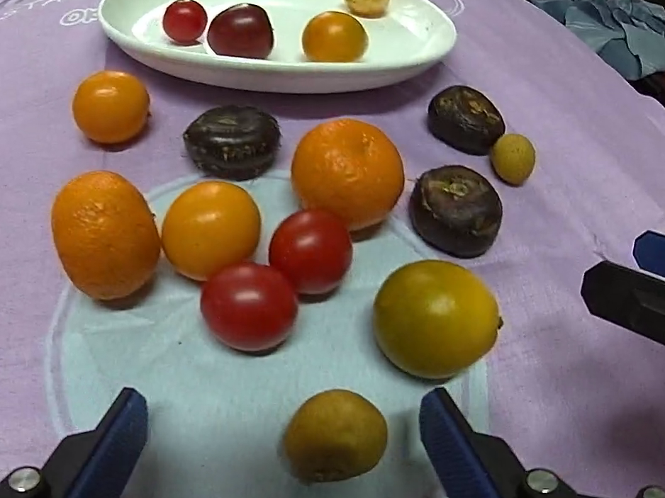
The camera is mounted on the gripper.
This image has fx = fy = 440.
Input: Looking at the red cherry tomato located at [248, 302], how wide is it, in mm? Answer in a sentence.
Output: Side to side, the width of the red cherry tomato located at [248, 302] is about 30 mm.
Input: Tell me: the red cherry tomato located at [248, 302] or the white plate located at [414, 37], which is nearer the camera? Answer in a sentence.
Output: Comparing the red cherry tomato located at [248, 302] and the white plate located at [414, 37], the smaller distance from the camera belongs to the red cherry tomato.
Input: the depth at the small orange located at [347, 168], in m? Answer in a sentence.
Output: The distance from the camera to the small orange located at [347, 168] is 0.154 m.
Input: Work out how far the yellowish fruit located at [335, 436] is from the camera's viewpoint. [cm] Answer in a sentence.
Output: From the viewpoint of this photo, the yellowish fruit located at [335, 436] is 10.8 cm away.
